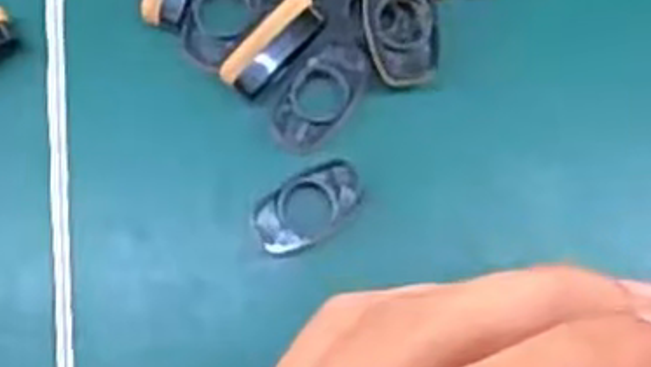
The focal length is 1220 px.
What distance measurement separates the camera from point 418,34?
335 millimetres

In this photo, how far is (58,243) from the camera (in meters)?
0.34

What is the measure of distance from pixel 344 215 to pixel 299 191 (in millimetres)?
17

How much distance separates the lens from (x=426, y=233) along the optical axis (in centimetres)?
35.5

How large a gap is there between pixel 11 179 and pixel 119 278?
0.135ft

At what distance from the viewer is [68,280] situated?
338 millimetres

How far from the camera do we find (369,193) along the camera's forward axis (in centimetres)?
35.2

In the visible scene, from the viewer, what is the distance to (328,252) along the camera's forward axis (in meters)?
0.35

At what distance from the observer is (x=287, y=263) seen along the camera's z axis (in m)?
0.34

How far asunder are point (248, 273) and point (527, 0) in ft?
0.37

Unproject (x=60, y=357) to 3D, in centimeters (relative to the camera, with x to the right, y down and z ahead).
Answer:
(-7.3, 4.8, 33.5)

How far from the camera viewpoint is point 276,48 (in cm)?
32.9

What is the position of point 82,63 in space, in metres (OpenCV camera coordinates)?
(-0.068, -0.034, 0.345)

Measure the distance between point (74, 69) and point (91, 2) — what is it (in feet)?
0.06

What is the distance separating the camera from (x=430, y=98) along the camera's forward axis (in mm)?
353

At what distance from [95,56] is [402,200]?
3.80 inches

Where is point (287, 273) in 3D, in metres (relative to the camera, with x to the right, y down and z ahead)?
(-0.011, 0.025, 0.343)

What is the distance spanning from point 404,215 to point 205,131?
0.205 feet
